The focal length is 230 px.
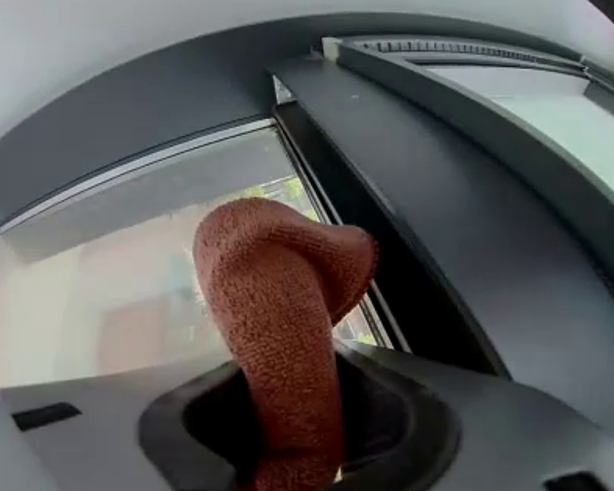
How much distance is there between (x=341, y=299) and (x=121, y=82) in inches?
12.76

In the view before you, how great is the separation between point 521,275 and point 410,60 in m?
0.295

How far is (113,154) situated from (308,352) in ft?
1.151

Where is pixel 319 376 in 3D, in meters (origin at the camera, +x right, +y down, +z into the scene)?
(0.004, 0.045, 0.078)

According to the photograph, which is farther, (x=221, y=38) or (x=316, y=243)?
(x=221, y=38)

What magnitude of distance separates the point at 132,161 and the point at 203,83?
0.148 m

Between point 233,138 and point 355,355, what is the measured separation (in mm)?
311

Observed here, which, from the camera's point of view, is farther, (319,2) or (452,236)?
(319,2)

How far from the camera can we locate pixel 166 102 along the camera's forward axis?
23.2 cm

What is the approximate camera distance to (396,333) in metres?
0.105

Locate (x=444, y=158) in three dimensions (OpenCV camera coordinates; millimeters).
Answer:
(64, -39, 97)

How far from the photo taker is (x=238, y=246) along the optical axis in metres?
0.078

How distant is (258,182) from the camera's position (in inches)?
10.03

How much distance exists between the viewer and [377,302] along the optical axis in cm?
11.7

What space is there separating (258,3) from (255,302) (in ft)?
1.092

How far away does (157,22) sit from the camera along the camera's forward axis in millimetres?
183

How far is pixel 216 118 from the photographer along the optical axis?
0.267 m

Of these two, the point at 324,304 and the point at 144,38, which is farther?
the point at 144,38

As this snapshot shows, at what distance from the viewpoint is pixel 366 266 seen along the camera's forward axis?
99 mm

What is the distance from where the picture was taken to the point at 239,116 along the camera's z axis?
0.901ft

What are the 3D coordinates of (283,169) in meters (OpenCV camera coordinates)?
(-0.027, -0.086, 0.261)
